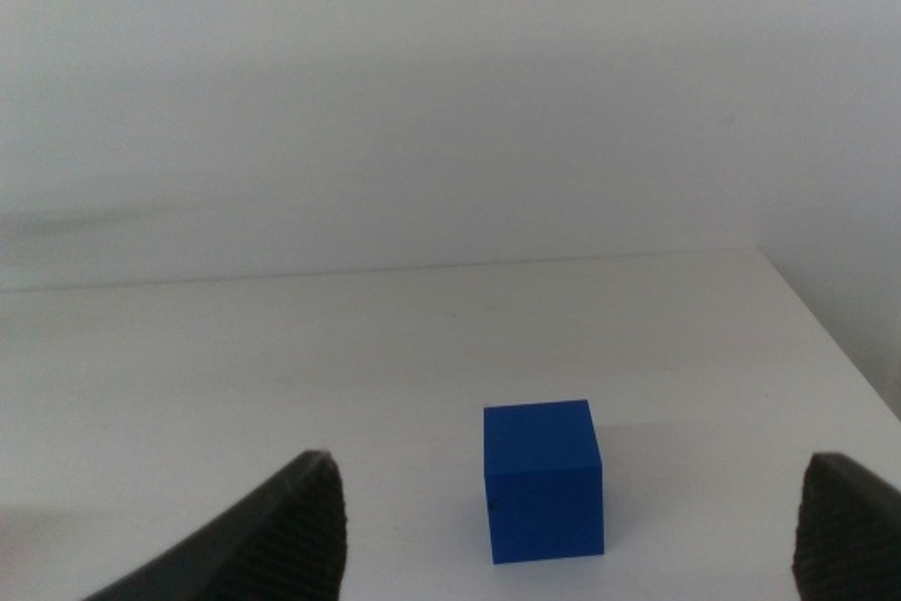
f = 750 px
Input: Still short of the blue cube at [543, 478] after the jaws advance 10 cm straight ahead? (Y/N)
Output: Y
